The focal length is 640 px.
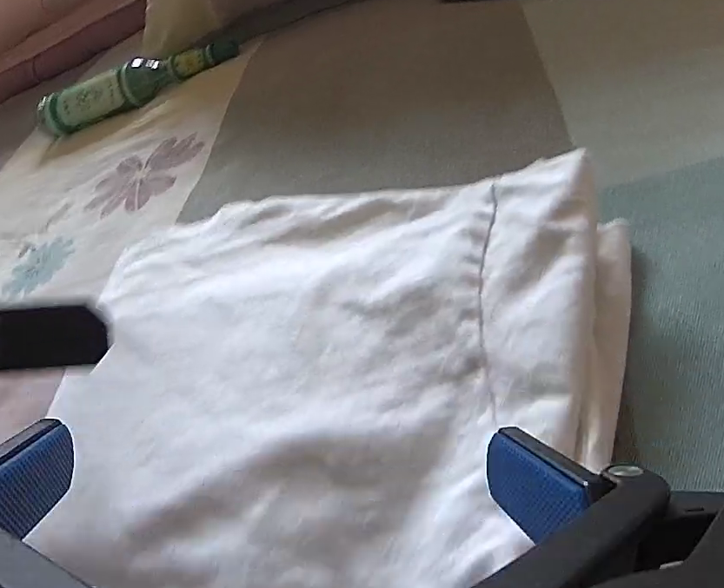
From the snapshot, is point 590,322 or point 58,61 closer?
point 590,322

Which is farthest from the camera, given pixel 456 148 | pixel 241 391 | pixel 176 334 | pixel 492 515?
pixel 456 148

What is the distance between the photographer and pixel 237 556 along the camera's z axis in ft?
0.613

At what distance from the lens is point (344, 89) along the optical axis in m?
0.448

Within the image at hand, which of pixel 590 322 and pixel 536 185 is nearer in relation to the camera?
pixel 590 322

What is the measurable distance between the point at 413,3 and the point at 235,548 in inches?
18.88

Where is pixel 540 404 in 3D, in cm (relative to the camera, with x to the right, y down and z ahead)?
(5.2, 3.2, 18.2)

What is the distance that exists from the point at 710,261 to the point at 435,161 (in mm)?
162

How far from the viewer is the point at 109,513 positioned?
213mm

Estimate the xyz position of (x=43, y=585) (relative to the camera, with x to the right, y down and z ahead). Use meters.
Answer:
(-0.034, 0.033, 0.060)

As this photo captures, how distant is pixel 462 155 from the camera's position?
331mm

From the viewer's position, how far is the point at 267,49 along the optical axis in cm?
57.7

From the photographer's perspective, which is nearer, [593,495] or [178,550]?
[593,495]

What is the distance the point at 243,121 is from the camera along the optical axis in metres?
0.477

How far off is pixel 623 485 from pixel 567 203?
153 mm

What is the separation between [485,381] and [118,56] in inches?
32.77

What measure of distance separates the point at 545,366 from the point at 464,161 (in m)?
0.165

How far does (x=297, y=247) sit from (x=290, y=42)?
347 mm

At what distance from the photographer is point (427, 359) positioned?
0.718 feet

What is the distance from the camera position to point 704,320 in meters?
0.205

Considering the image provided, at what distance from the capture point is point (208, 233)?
1.072ft

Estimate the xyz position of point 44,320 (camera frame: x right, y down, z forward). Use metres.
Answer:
(-0.077, 0.007, 0.145)

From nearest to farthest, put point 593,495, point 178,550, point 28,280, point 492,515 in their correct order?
1. point 593,495
2. point 492,515
3. point 178,550
4. point 28,280
